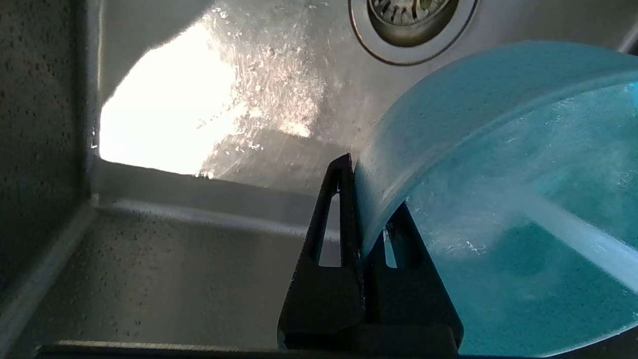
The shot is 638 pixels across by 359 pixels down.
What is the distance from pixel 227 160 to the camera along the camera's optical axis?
30.6 cm

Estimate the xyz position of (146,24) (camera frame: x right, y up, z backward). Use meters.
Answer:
(-0.120, 0.108, -0.230)

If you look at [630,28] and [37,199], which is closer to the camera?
[37,199]

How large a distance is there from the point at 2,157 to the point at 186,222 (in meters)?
0.15

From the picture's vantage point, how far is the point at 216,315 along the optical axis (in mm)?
269

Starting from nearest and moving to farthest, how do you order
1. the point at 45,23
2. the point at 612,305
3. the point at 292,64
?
the point at 612,305
the point at 45,23
the point at 292,64

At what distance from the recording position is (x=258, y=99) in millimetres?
280

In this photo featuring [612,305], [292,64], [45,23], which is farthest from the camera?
[292,64]

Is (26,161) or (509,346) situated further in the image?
(26,161)

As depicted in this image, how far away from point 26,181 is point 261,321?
0.20 meters

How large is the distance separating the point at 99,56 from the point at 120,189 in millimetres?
119

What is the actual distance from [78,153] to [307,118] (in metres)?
0.19

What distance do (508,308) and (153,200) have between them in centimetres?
29.8

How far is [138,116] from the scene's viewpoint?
266 mm

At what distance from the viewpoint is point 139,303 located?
0.26 m

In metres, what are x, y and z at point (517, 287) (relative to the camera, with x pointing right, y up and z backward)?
(0.104, -0.056, -0.169)

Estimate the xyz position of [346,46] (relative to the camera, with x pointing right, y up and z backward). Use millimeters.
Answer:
(23, 109, -271)

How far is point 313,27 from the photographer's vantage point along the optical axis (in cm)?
25.6

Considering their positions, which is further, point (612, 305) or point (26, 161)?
point (26, 161)

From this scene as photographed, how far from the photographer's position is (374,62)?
28.7 cm

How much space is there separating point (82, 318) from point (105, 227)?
0.281ft

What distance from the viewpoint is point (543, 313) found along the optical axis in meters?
0.16

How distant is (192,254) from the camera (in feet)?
1.01
